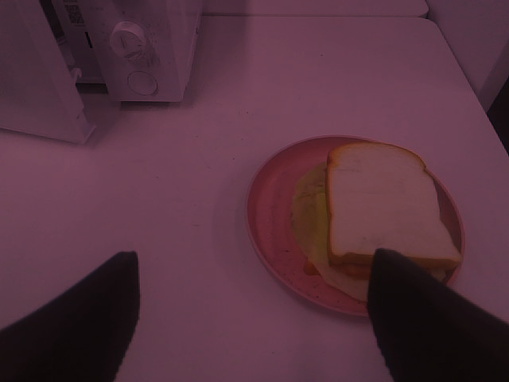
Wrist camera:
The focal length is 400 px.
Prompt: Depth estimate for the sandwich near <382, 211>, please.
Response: 36.7 centimeters

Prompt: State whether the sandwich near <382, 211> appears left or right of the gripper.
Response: right

